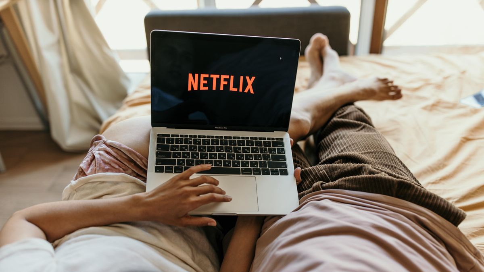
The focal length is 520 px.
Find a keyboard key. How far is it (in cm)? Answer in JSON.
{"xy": [222, 171], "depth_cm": 103.5}
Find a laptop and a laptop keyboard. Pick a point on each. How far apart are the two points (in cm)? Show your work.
Laptop: at (224, 117), depth ≈ 109.1 cm
Laptop keyboard: at (220, 154), depth ≈ 105.8 cm
Gap across the image ≈ 7.8 cm
Depth gap = 109.1 − 105.8 = 3.3 cm
Distance = √(gap across the image² + depth gap²) = √(7.8² + 3.3²) = 8.5 cm
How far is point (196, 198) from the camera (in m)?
0.935
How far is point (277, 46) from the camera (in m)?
1.035
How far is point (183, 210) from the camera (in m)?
0.929
